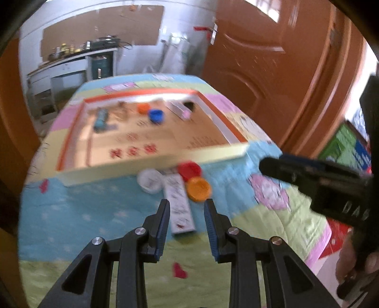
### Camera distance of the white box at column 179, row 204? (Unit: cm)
About 16.3 cm.

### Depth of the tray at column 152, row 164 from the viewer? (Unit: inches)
About 7.2 in.

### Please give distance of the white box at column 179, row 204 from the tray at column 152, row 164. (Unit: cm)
About 6.3 cm.

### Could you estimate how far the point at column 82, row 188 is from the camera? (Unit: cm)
About 15.5 cm.

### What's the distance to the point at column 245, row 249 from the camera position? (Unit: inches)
About 2.4 in.

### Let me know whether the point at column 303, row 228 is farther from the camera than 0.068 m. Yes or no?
Yes.

